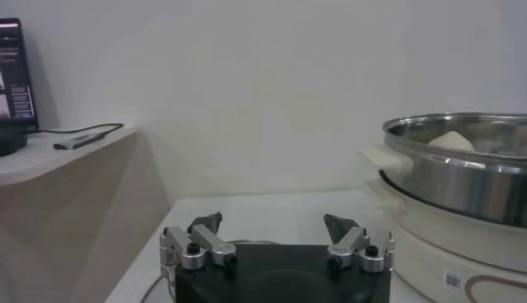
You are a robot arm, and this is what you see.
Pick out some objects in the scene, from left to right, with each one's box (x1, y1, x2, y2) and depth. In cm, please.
- black computer mouse: [0, 131, 27, 156]; 46.7 cm
- white electric steamer pot: [361, 113, 527, 303]; 31.2 cm

